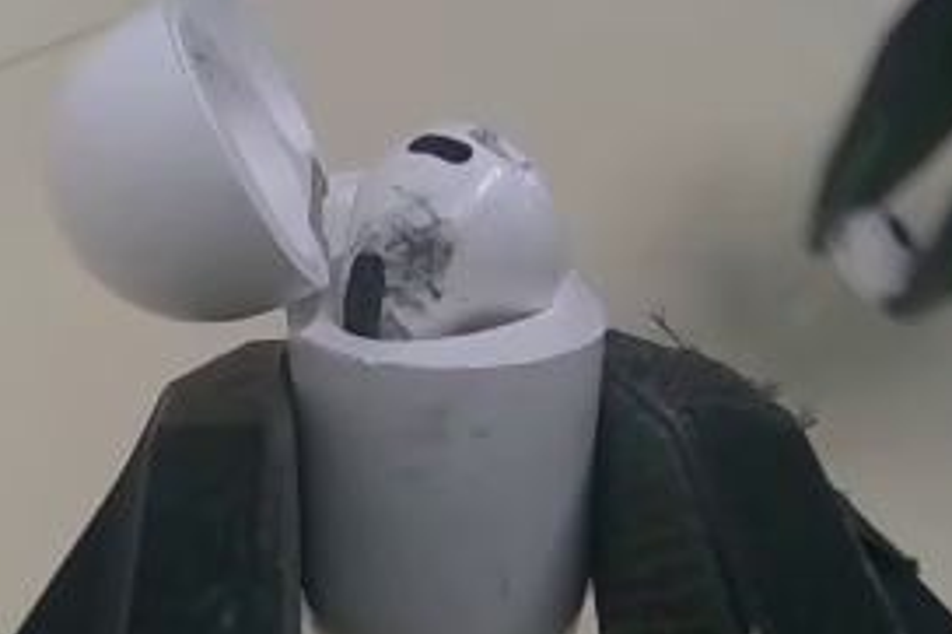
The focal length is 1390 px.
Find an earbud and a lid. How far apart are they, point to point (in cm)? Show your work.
Earbud: at (456, 250), depth ≈ 7.8 cm
Lid: at (183, 173), depth ≈ 8.1 cm
Gap across the image ≈ 1.6 cm
Depth gap = 8.1 - 7.8 = 0.3 cm
Straight-line distance = √(gap across the image² + depth gap²) = √(1.6² + 0.3²) = 1.6 cm
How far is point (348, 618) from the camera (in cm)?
8.8
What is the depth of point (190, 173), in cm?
8.1
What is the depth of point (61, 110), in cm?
8.5
